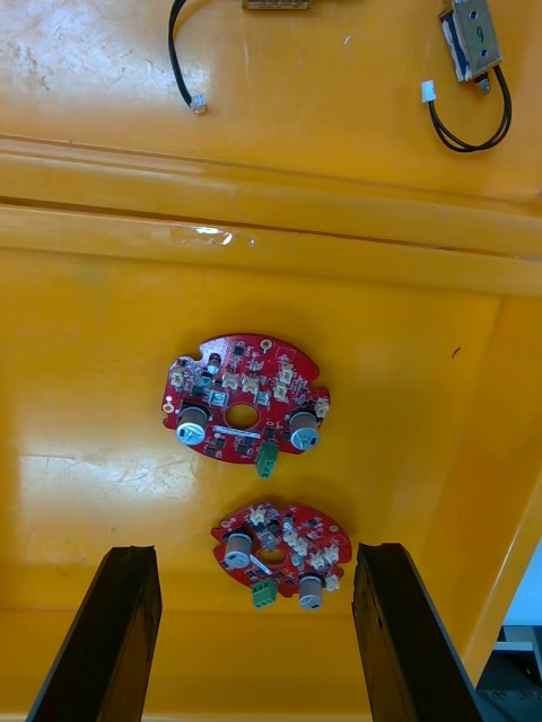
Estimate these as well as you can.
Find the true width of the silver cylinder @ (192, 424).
roughly 0.6 inches
